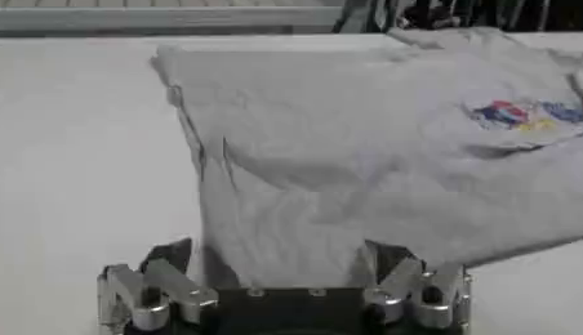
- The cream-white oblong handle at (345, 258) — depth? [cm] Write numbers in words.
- No cream-white oblong handle visible.
- Where in the image can you see the T-shirt?
- (406, 147)
